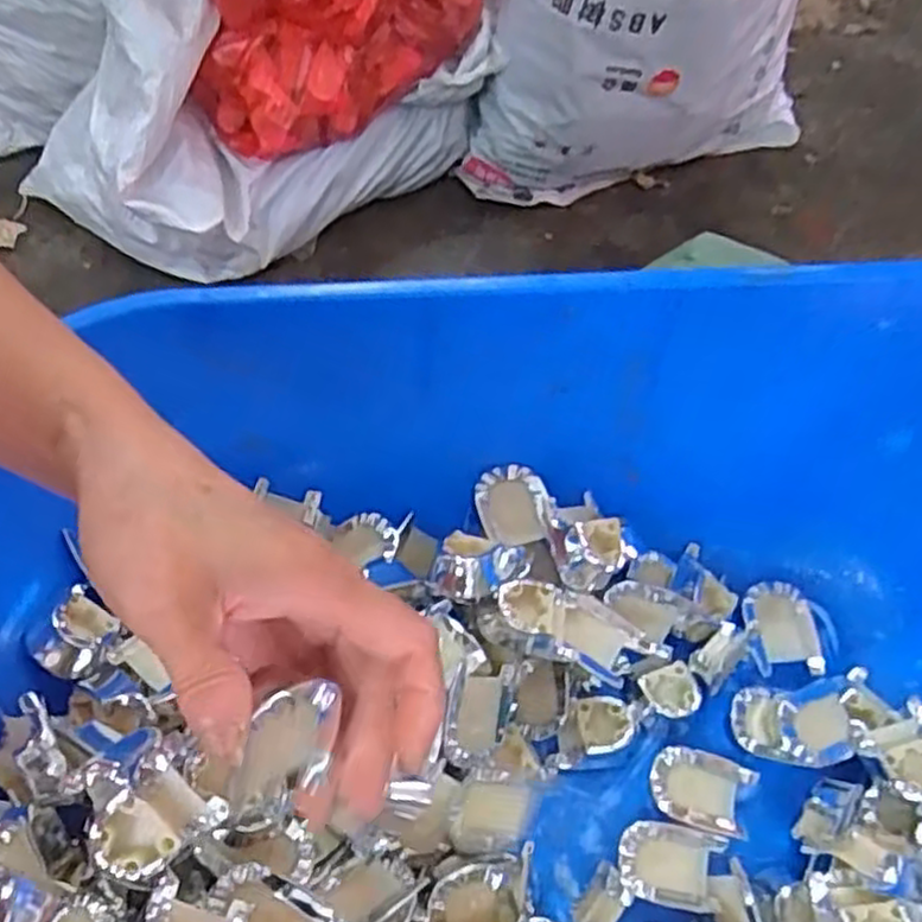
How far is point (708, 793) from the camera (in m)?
0.45
